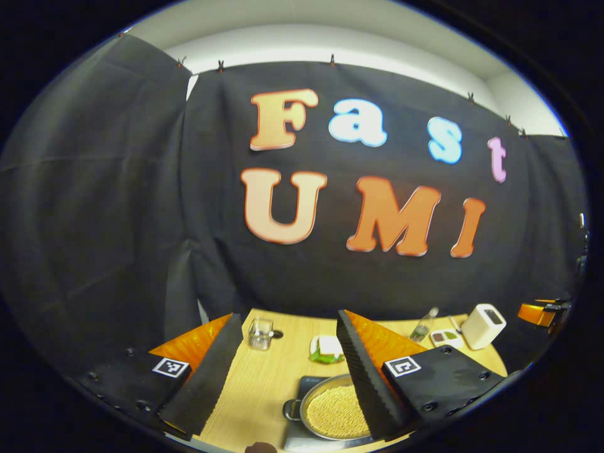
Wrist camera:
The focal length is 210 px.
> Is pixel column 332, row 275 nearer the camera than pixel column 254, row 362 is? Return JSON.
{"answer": false}
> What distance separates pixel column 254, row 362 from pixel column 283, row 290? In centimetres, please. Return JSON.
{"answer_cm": 37.5}
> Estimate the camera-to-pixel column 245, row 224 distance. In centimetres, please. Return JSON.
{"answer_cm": 79.4}
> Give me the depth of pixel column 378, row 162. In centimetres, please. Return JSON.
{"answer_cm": 66.3}
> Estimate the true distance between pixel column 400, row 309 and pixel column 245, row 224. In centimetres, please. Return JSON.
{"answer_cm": 81.1}
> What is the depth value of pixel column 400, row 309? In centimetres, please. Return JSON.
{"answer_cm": 76.6}
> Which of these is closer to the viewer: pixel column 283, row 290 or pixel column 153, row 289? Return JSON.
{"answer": "pixel column 153, row 289"}
